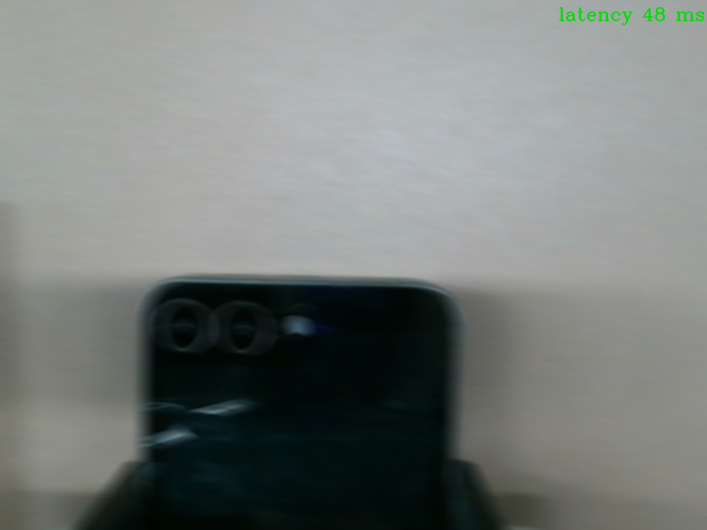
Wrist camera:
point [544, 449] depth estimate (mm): 146
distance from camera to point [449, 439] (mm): 131
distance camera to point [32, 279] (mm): 146
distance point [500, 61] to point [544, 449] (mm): 95
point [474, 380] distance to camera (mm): 145
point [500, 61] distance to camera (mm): 141
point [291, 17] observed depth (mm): 141
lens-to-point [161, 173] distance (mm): 144
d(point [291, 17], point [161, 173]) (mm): 49
